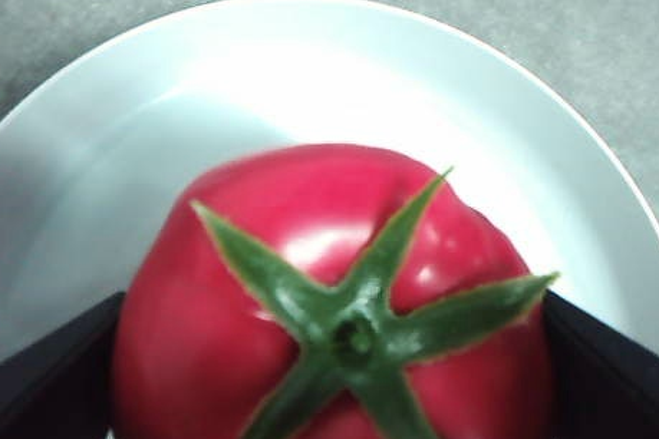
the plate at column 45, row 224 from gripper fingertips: 0.08 metres
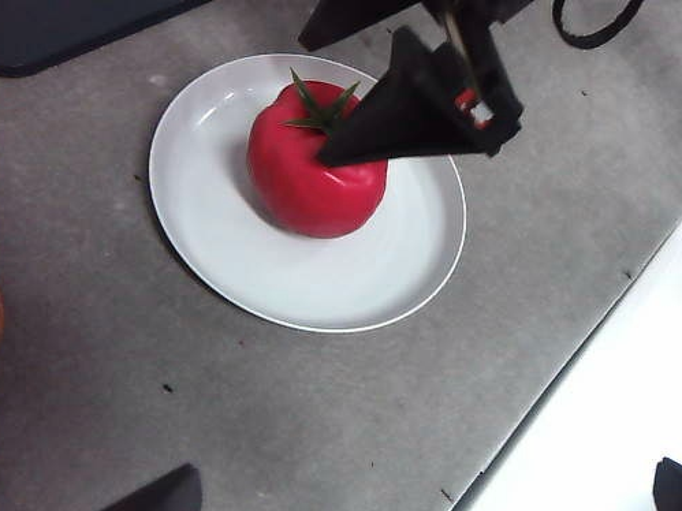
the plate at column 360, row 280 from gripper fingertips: 0.26 metres
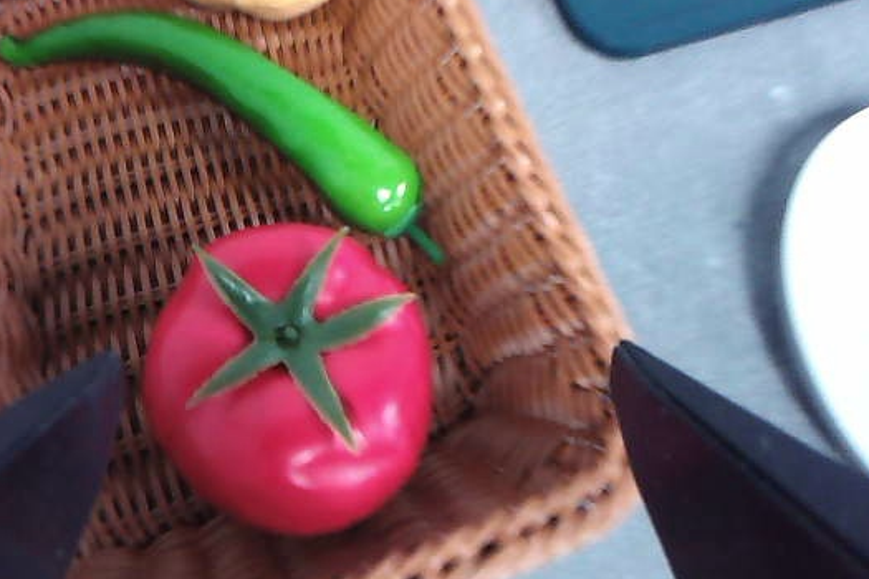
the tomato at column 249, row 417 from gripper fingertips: 0.07 metres
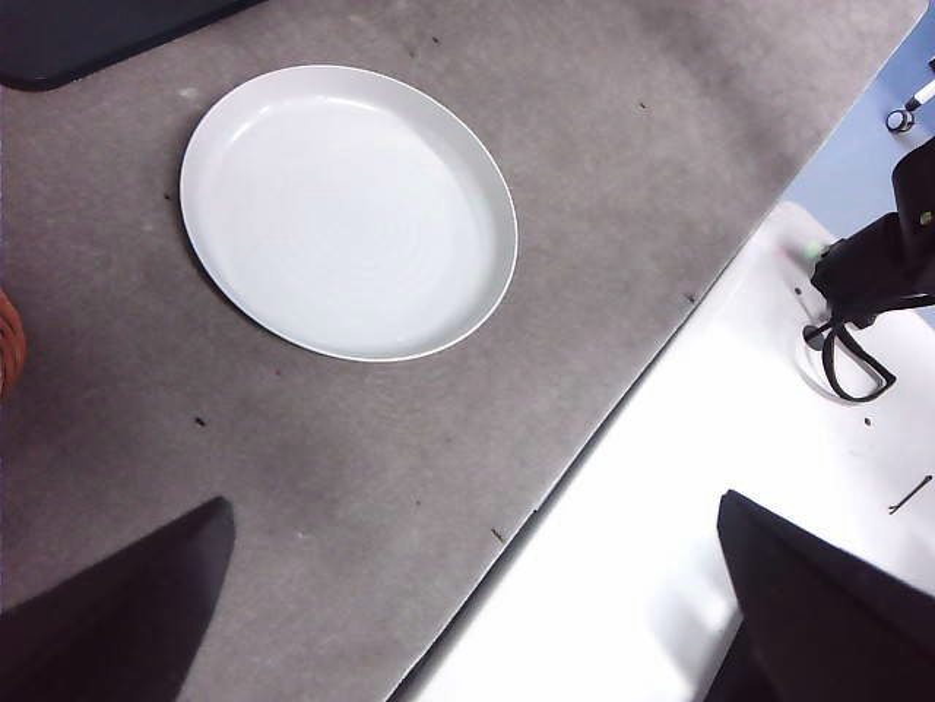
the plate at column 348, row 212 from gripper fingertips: 0.29 metres
